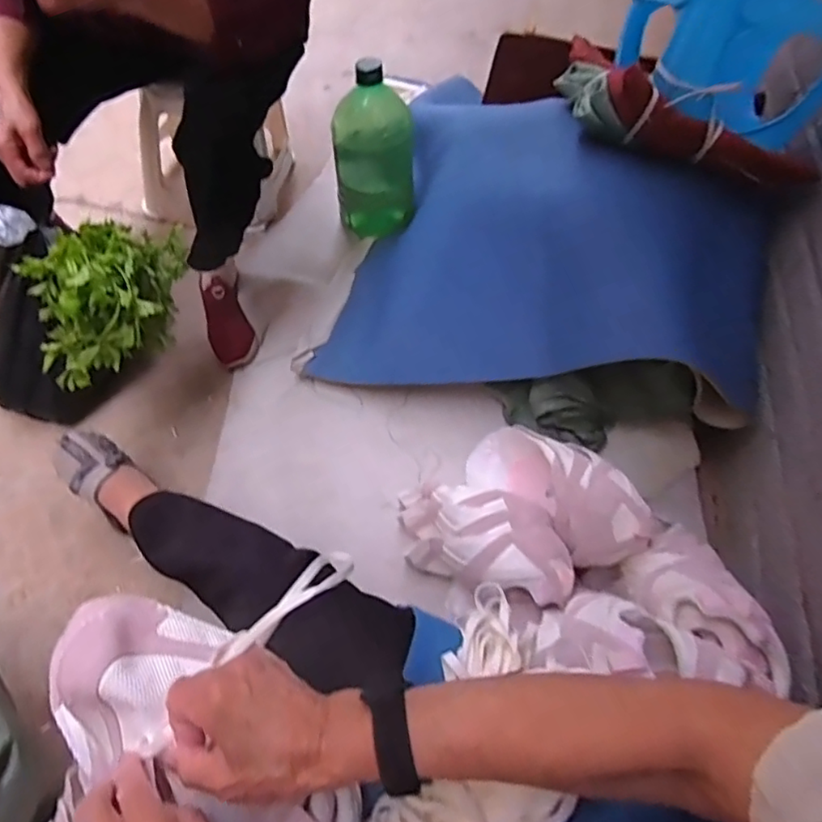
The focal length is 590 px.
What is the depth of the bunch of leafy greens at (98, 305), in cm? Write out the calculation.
Edges: (11, 270), (186, 270)
Real span: about 24.9 cm
Apparent span = 186 - 11 = 175 px
Distance from the camera = focal length * real span / apparent span = 590 * 24.9 / 175 = 83.9 cm
